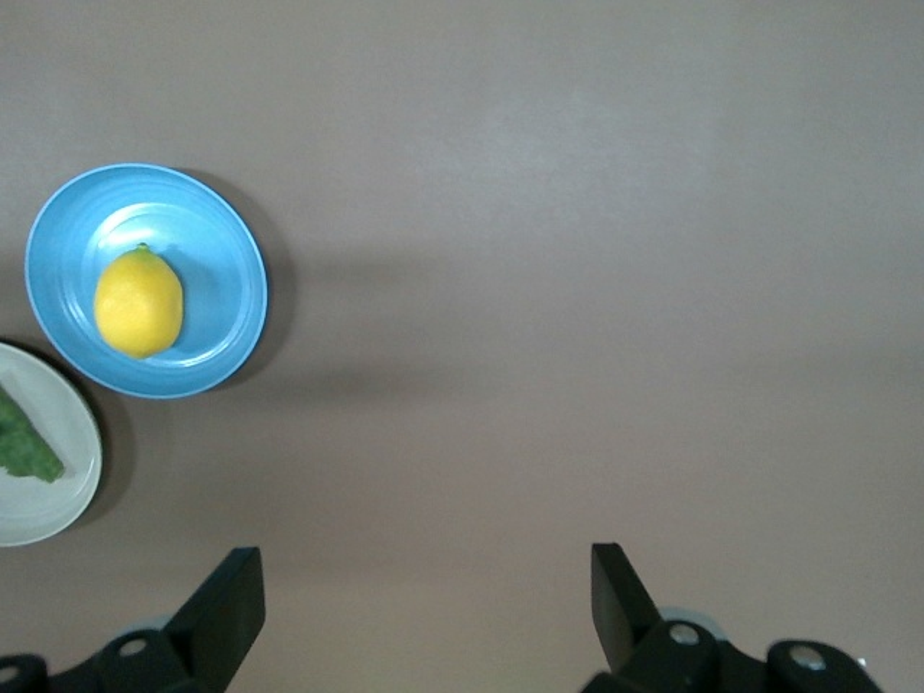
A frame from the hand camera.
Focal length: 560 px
1. Would translating the gripper in the image's +x direction increase its horizontal distance from the lemon?
A. Yes
B. No
A
2. Sideways direction to move the gripper away from the blue plate at (x=117, y=208)?
A. left
B. right
B
3. do the fingertips overshoot the blue plate at (x=117, y=208) when the gripper goes 10 cm forward?
A. Yes
B. No
B
